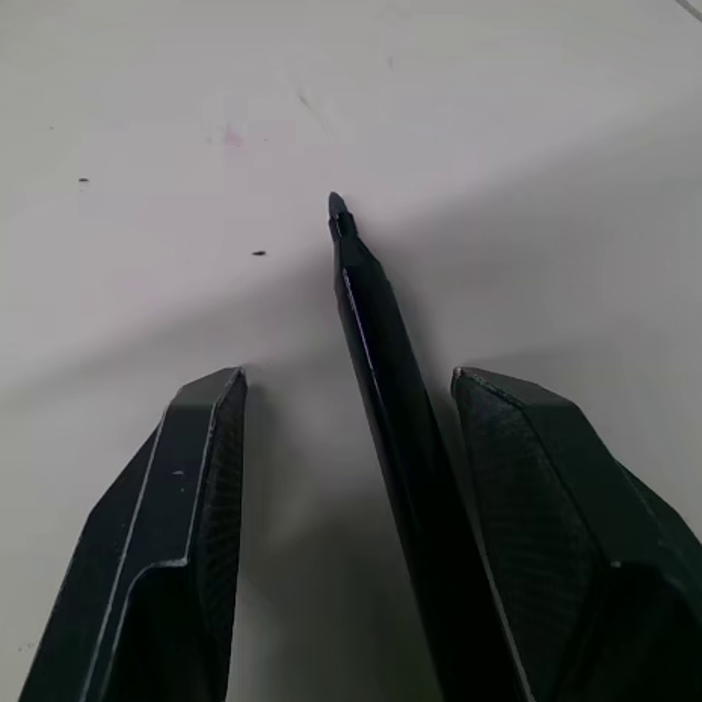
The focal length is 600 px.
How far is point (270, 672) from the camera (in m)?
0.09
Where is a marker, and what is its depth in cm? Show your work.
Location: (369, 302)
Endpoints: (383, 474), (448, 453)
Size in pixels = sqrt((448 - 383)^2 + (474 - 453)^2) = 68 px
Real size ≈ 1.1 cm
Depth = focal length * real size / size in pixels = 600 * 1.1 / 68 = 9.7 cm
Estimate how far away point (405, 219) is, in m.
0.12
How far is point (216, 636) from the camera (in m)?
0.07
